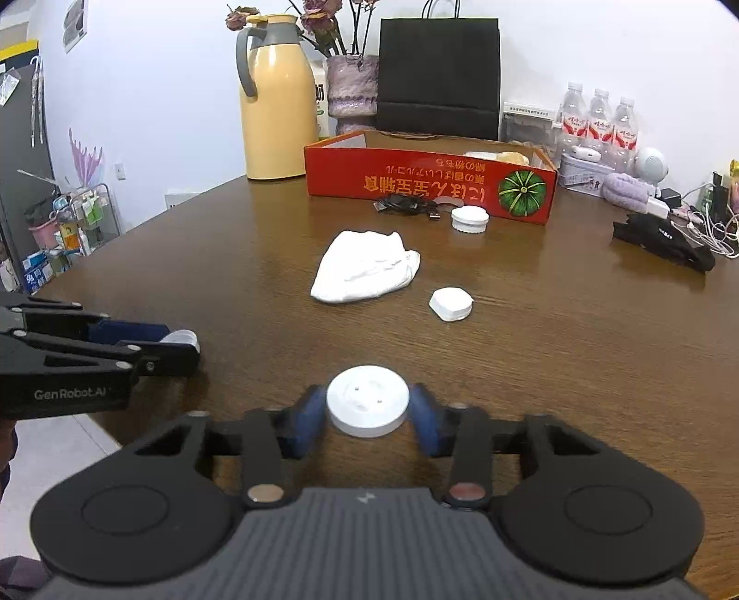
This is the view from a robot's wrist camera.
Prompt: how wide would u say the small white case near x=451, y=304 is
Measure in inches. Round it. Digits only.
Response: 1

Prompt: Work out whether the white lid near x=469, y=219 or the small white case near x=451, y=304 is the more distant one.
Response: white lid

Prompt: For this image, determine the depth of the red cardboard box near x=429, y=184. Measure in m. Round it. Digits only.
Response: 0.39

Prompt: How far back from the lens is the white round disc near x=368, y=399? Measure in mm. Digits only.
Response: 147

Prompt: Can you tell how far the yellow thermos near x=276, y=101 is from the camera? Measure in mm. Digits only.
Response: 473

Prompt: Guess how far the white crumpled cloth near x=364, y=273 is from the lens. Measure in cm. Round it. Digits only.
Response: 25

